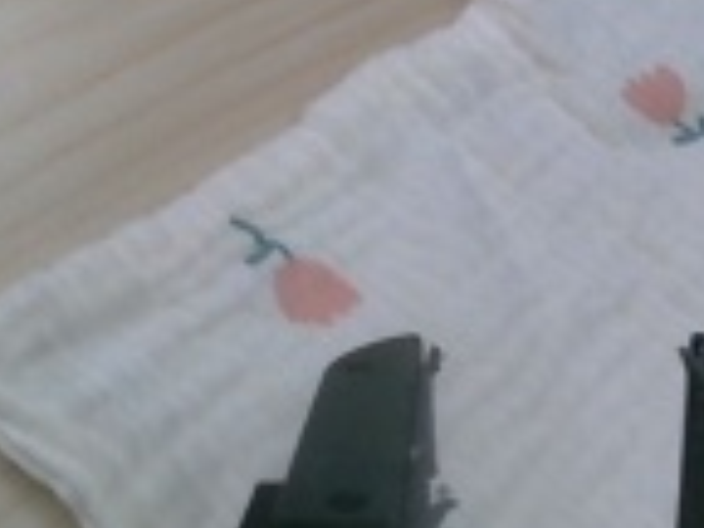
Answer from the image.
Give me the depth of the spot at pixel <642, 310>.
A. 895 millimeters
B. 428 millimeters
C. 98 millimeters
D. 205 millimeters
D
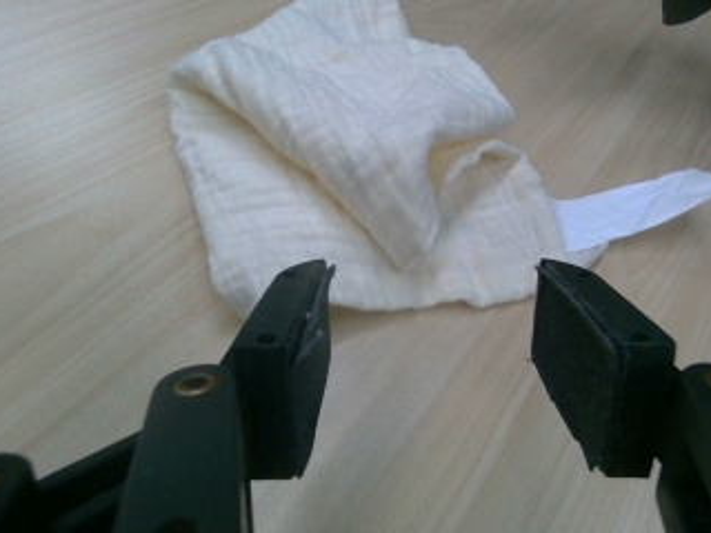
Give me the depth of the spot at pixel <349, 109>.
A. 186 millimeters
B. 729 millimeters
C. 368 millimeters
A
